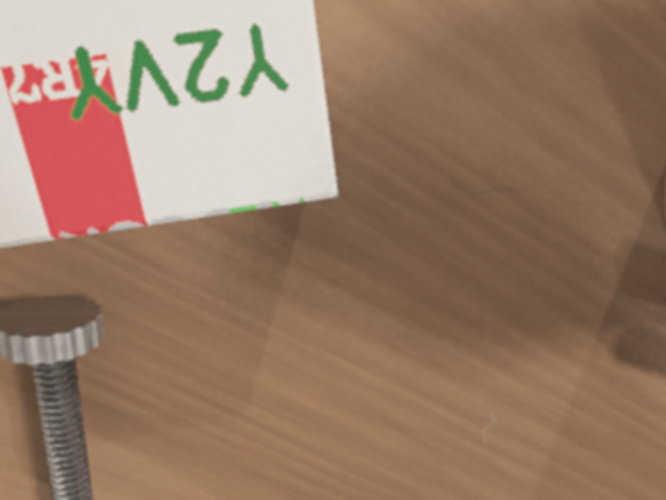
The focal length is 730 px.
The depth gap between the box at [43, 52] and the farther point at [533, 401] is 2 inches.
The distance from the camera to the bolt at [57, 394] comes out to 4 inches.
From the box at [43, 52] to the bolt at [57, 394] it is 2 inches.
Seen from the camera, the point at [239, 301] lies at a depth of 4 inches.
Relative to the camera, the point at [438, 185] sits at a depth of 4 inches.
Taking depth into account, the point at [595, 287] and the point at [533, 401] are 1 inch apart.
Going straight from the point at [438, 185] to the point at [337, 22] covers 1 inch.
